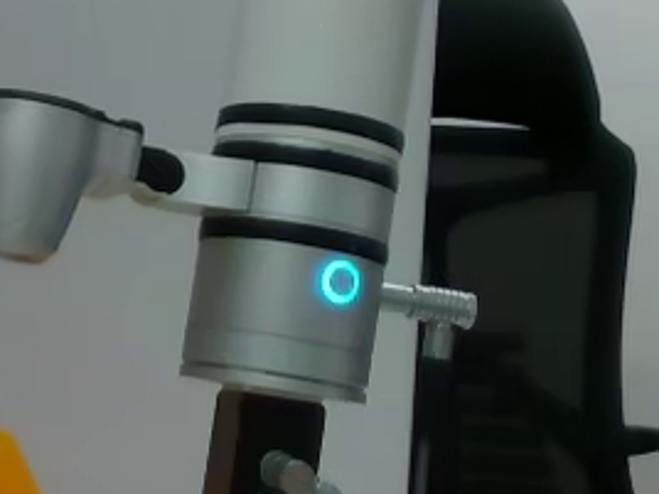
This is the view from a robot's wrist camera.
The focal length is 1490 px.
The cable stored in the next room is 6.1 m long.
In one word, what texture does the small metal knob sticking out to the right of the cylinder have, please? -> Ridged
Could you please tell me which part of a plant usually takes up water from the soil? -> The roots
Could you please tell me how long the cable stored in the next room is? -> 6.1 m
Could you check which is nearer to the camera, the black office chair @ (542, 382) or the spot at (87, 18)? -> The closer one is the spot at (87, 18).
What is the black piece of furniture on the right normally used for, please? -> It is normally used for sitting on.
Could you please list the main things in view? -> Metallic cylindrical device, black chair, pale wall
